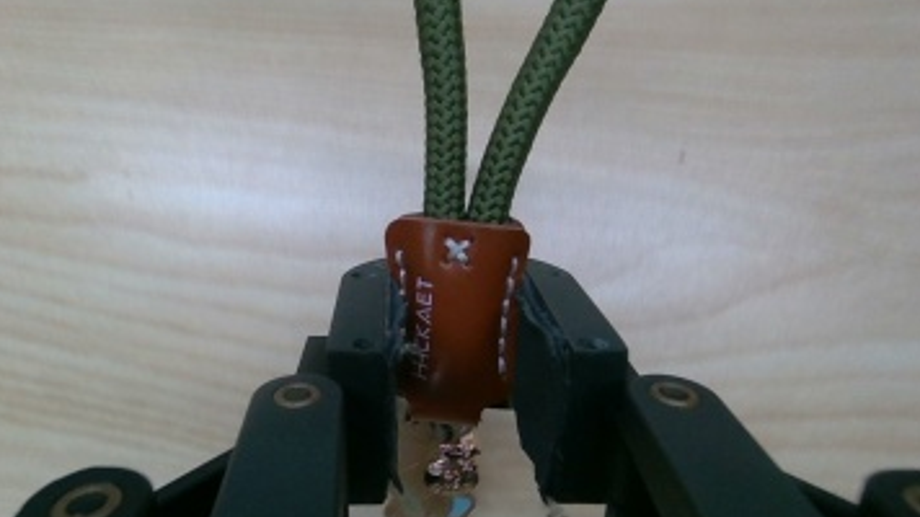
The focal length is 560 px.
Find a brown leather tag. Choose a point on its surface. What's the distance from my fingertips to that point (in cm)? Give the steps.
Where the fingertips would meet: at (451, 319), depth ≈ 11.2 cm
Brown leather tag: at (456, 259), depth ≈ 9.0 cm
Ahead = object depth − fingertip depth = 9.0 − 11.2 = -2.2 cm
Right of the fingertips ≈ -0.1 cm
Down from the fingertips ≈ -1.1 cm
Total distance = √(ahead² + right² + down²) = √((-2.2)² + (-0.1)² + (-1.1)²) = 2.5 cm
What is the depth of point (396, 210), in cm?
17.7
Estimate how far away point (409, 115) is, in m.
0.18
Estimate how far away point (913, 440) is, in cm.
15.7
